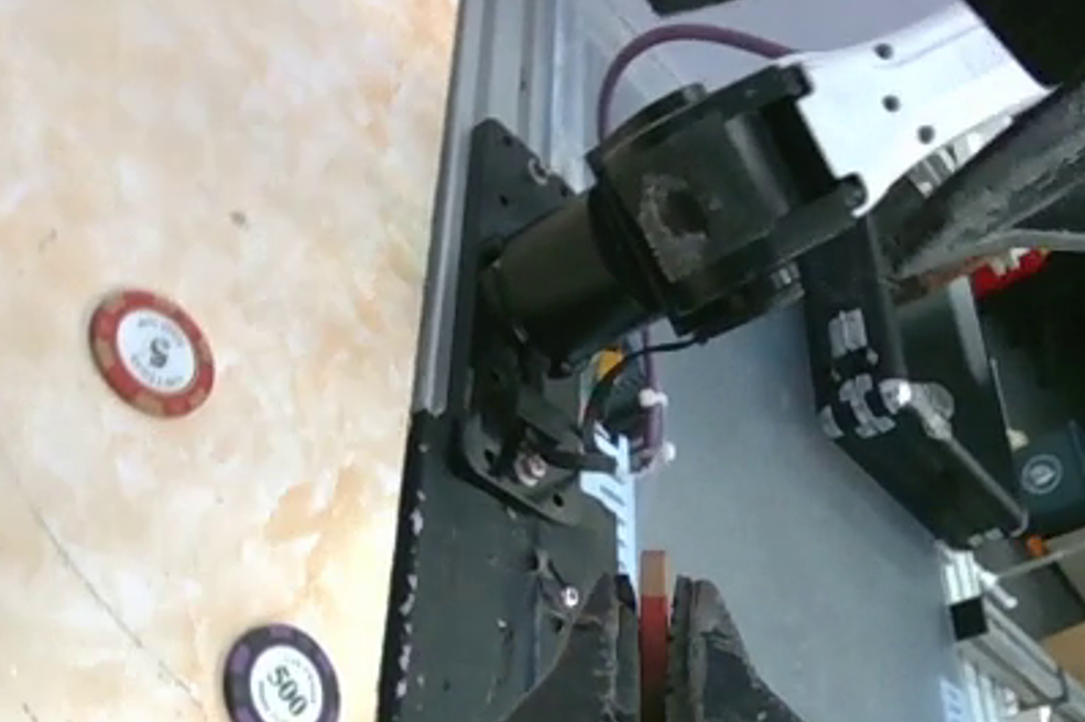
Ignore everything else; how wide is the stray red chip located at [151, 355]? Round it. Spell it out.
four centimetres

